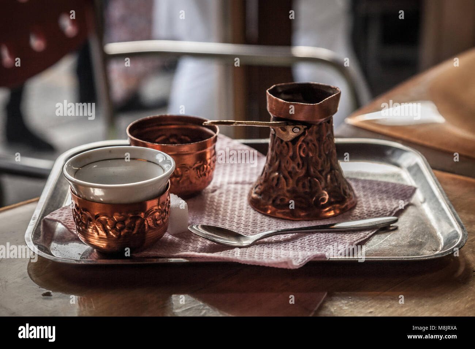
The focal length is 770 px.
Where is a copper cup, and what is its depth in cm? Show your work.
Position in the image: (121, 222)
Endpoints: (75, 225), (167, 219)
Apparent size = √((167 − 75)² + (225 − 219)²) = 92 px
Physical size ≈ 5.7 cm
Distance = focal length × physical size / apparent size = 770 × 5.7 / 92 = 47.7 cm
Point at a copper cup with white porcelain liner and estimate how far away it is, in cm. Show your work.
Position in the image: (120, 196)
Endpoints: (120, 146), (122, 252)
Apparent size = √((122 − 120)² + (252 − 146)²) = 106 px
Physical size ≈ 6.6 cm
Distance = focal length × physical size / apparent size = 770 × 6.6 / 106 = 47.9 cm
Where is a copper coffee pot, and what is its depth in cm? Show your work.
Position in the image: (300, 155)
Endpoints: (296, 82), (303, 219)
Apparent size = √((303 − 296)² + (219 − 82)²) = 137 px
Physical size ≈ 9.6 cm
Distance = focal length × physical size / apparent size = 770 × 9.6 / 137 = 54.0 cm
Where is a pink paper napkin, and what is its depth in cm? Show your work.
Position in the image: (250, 221)
Endpoints: (42, 227), (409, 201)
Apparent size = √((409 − 42)² + (227 − 201)²) = 368 px
Physical size ≈ 25.8 cm
Distance = focal length × physical size / apparent size = 770 × 25.8 / 368 = 54.0 cm
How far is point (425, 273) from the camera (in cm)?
48.4
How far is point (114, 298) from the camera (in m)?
0.464
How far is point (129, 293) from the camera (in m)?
0.468
